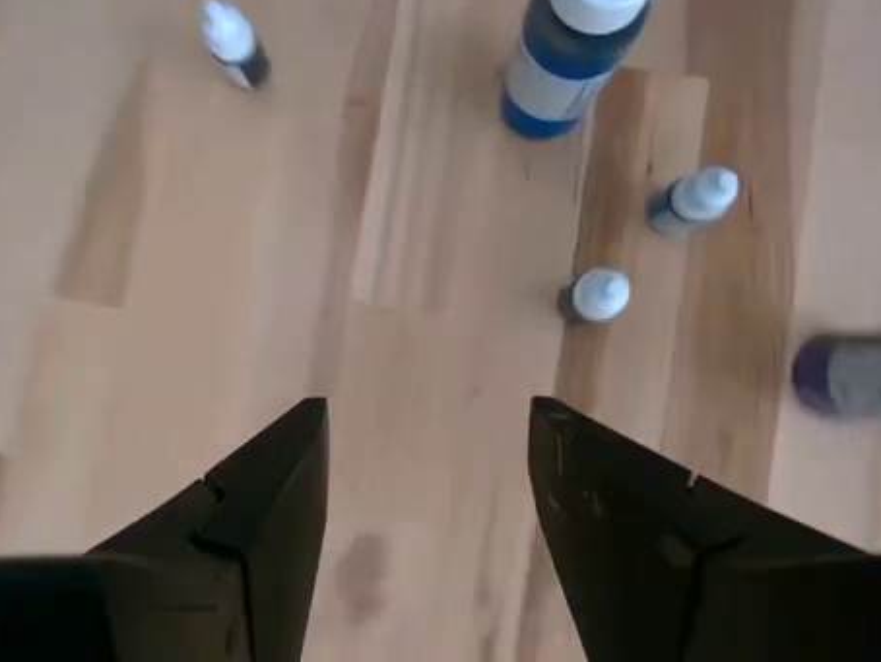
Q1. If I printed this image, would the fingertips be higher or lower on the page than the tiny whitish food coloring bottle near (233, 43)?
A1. Lower.

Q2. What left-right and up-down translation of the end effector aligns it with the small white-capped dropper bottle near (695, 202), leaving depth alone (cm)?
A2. Right: 10.1 cm; up: 1.5 cm.

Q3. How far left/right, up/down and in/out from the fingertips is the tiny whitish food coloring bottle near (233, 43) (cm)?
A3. Left: 6.3 cm; up: 6.8 cm; forward: 15.7 cm.

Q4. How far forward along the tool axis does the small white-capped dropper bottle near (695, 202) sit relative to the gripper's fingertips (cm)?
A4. 12.1 cm.

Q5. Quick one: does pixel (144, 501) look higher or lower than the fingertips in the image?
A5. Lower.

